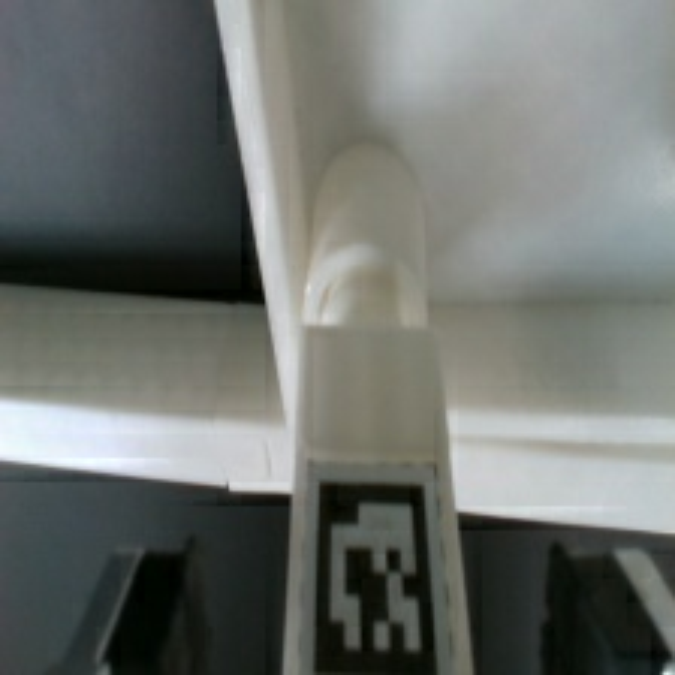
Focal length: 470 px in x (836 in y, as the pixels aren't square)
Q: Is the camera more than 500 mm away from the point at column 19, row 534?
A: No.
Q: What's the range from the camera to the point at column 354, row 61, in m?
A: About 0.125 m.
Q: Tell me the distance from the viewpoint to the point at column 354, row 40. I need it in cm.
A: About 12.3 cm.
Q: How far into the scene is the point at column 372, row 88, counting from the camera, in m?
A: About 0.128 m.
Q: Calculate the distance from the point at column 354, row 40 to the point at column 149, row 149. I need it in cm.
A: About 6.6 cm.
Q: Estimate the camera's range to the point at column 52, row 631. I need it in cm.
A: About 29.8 cm.
